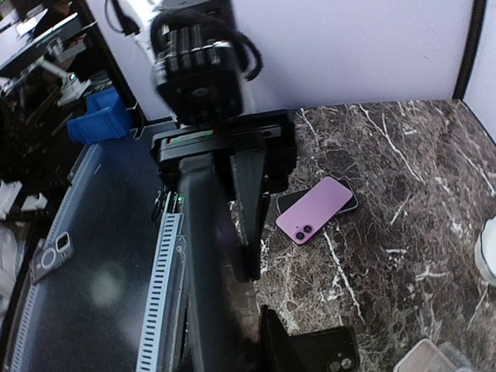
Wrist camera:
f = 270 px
Tell me if the black phone at (287, 201) is further right than the fingers. Yes.
Please estimate how far the pink phone at (305, 217) lies ahead of the gripper tips along its pointing axis. Along where the gripper points, the separation between its tips and the pink phone at (305, 217) is 32.9 cm.
Operator question: is the pink phone at (305, 217) on the right of the gripper? Yes.
Looking down the gripper's axis, how far ahead of the tips is the black phone at (287, 201)? The along-axis distance from the fingertips to the black phone at (287, 201) works out to 37.8 cm.
